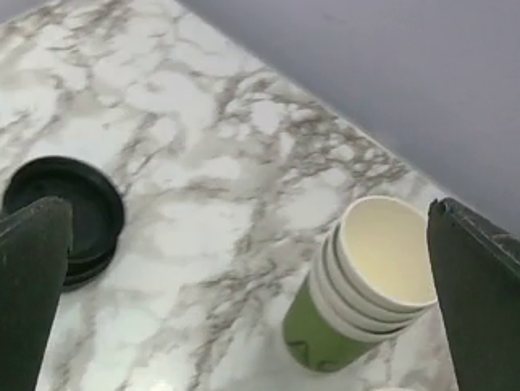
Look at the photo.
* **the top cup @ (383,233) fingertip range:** 31.9 cm.
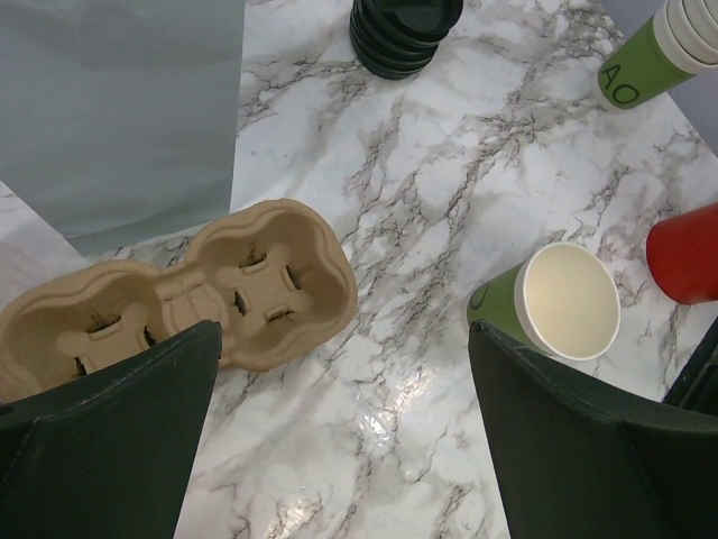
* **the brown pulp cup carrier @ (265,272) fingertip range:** 19.9 cm.
